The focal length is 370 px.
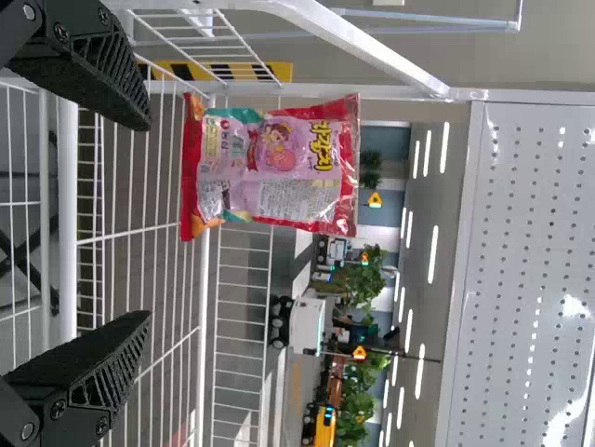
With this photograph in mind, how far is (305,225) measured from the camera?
0.46m

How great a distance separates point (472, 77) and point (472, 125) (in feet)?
3.55

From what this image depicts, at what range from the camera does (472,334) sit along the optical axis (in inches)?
18.47

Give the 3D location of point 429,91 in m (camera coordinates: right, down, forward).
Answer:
(0.156, -0.150, 0.426)

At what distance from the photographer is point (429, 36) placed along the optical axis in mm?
1347

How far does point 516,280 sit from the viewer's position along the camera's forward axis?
0.45 meters

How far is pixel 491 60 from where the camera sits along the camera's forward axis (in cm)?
131.8

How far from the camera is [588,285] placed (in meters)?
0.44

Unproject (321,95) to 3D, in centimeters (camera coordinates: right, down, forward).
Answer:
(3.1, -15.9, 46.6)

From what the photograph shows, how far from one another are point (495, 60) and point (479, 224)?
1.15 m

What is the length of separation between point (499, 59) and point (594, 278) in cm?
115.2

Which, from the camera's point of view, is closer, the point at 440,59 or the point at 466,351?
the point at 466,351

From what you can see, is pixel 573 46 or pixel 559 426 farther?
pixel 573 46

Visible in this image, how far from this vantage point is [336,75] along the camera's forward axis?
57.94 inches

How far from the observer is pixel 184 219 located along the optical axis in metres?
0.44

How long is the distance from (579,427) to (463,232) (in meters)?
0.29

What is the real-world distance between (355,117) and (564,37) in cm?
129.2

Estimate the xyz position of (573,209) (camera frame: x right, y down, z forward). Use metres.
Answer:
(0.333, -0.013, 0.436)

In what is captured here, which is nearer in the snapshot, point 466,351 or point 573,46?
point 466,351

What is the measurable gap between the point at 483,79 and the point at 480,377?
3.995 ft

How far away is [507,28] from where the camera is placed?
1.13 metres
